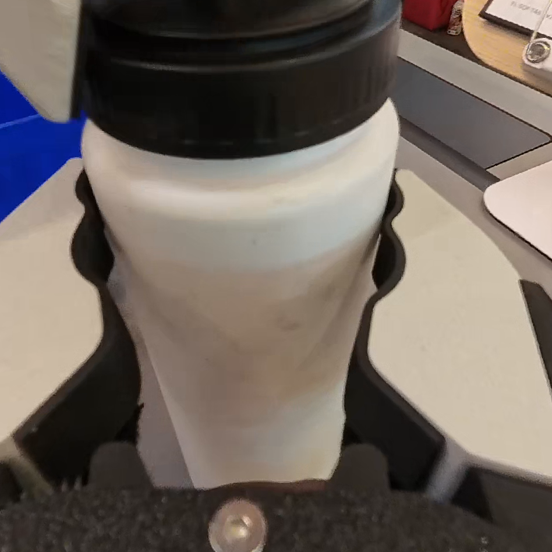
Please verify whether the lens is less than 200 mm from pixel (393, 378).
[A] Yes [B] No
[A] Yes
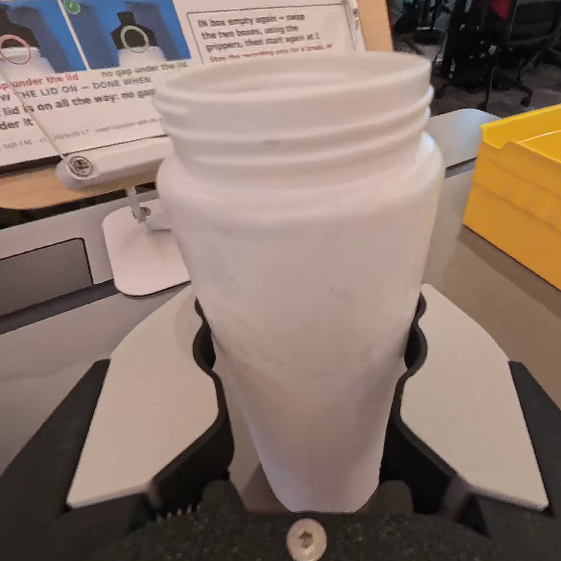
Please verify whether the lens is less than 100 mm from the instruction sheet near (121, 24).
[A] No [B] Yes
[A] No
